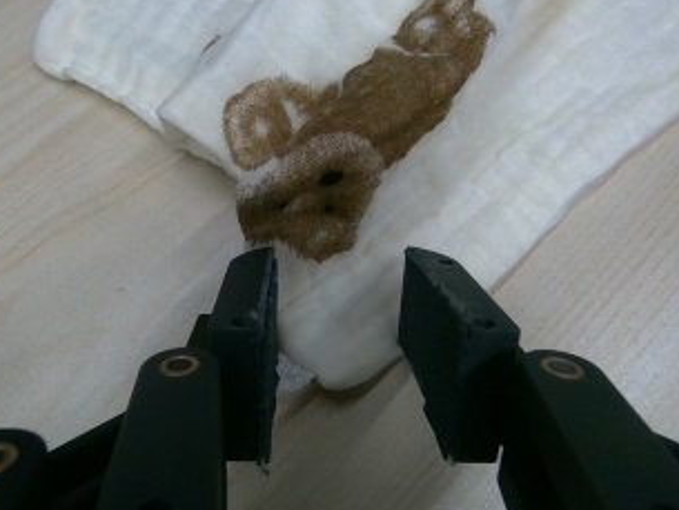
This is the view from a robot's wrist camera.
Q: How much distance lies between the cloth near 550,92 and the surface at 622,70, point to point, in cm?
A: 2.1 centimeters.
Q: How much distance lies between the surface at 555,401 and the surface at 283,243, point to point?
Options: 18.7 centimeters | 2.9 centimeters | 10.0 centimeters | 5.4 centimeters
A: 5.4 centimeters
Q: How much distance lies between the surface at 328,52 and the surface at 381,364, point to point?
Options: 3.8 centimeters | 8.0 centimeters | 1.8 centimeters | 0.9 centimeters
A: 8.0 centimeters
